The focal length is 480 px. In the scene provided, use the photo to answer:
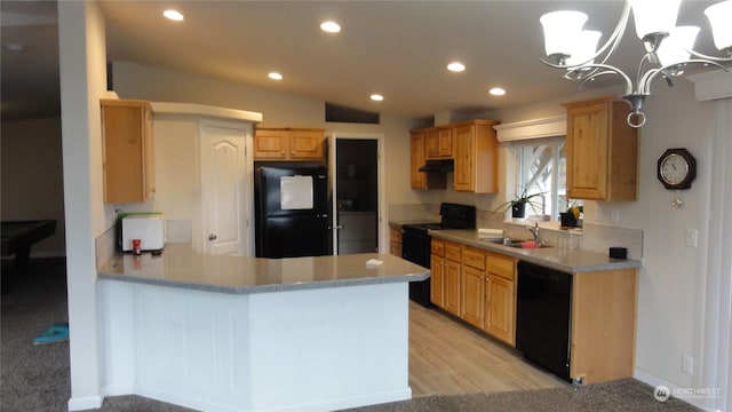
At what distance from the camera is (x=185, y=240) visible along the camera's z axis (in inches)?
182

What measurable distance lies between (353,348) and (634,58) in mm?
2597

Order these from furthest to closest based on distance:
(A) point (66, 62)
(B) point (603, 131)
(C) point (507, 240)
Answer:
1. (C) point (507, 240)
2. (B) point (603, 131)
3. (A) point (66, 62)

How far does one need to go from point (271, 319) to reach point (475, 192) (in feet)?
9.59

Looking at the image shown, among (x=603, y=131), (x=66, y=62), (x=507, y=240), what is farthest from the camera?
(x=507, y=240)

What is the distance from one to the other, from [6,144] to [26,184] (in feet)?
2.46

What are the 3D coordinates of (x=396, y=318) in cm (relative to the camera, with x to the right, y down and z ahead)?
(20, 74, 312)

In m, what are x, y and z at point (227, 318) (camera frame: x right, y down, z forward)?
(-0.85, 0.69, 2.90)

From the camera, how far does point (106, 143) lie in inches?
132

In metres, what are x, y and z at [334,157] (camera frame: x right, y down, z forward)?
(-0.39, -0.61, 5.96)

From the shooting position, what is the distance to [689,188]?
3152 millimetres

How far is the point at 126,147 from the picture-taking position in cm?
339

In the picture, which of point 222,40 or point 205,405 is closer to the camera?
point 205,405

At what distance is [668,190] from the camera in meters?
3.31

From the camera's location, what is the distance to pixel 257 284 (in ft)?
8.95

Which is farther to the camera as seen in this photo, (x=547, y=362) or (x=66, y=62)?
(x=547, y=362)

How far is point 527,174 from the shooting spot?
16.1 feet

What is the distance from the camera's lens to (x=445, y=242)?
5059mm

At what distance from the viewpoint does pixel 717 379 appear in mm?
3041

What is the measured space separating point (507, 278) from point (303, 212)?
236cm

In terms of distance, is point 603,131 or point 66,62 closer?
point 66,62

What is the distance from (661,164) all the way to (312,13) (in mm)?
2586

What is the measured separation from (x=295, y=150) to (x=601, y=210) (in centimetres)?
335
